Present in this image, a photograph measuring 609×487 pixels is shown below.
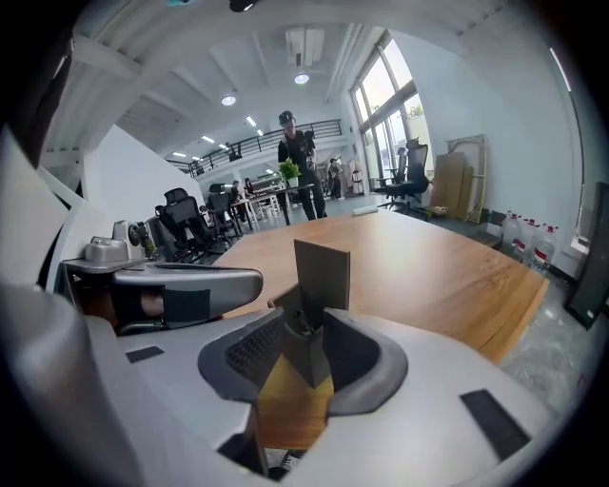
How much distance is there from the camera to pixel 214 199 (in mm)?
2091

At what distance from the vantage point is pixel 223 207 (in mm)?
2261

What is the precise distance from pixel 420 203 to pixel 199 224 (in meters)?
3.005

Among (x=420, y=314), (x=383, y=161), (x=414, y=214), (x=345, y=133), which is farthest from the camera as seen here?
(x=345, y=133)

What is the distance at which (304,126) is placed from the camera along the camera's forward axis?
454.9 cm

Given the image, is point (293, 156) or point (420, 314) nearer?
point (420, 314)

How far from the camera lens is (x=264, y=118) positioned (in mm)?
4303

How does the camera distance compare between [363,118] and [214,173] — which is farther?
[214,173]

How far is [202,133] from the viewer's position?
13.561 feet

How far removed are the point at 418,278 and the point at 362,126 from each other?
5325 millimetres

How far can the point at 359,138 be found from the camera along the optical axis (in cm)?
401.1

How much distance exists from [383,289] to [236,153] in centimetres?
649.0

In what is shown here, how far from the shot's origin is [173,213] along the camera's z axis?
135.4cm

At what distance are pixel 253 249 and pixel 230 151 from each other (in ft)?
20.057

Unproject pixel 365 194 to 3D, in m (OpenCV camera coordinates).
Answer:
(2.007, -1.548, 4.495)

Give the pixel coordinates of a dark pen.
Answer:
(303, 323)

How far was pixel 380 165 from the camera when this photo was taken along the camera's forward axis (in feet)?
11.907

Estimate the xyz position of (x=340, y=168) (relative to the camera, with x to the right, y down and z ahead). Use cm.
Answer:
(121.0, -254.0, 470.4)
